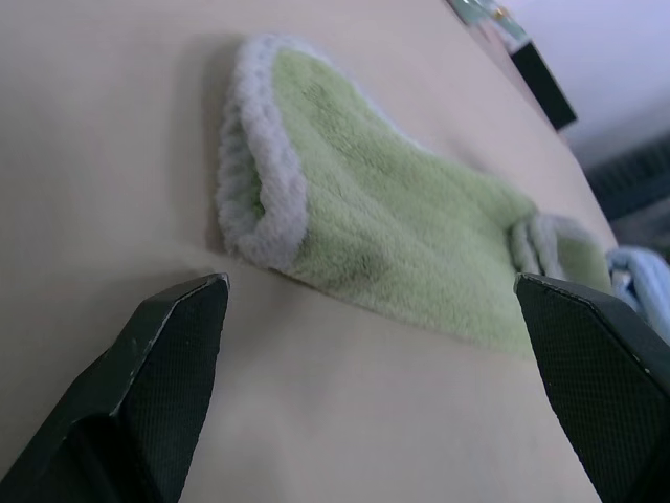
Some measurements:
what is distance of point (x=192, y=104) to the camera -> 4.9 inches.
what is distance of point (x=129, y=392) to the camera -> 2.3 inches.
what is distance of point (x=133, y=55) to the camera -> 4.6 inches.
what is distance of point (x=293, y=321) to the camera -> 4.6 inches.
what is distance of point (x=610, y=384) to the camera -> 2.6 inches.
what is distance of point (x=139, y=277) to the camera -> 3.7 inches.
